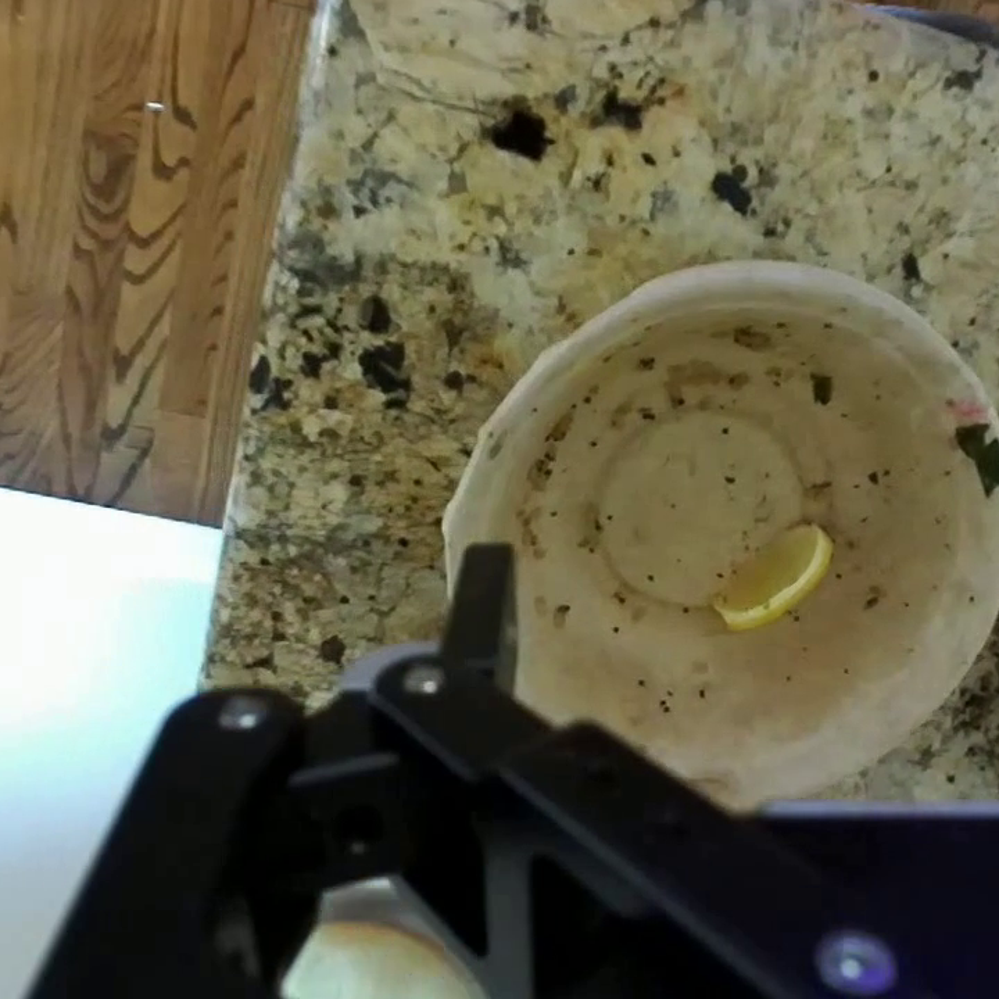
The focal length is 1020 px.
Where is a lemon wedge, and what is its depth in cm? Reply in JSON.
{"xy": [774, 576], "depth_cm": 40.7}
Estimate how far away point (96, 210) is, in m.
1.325
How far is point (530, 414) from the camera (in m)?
0.335
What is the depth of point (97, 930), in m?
0.079
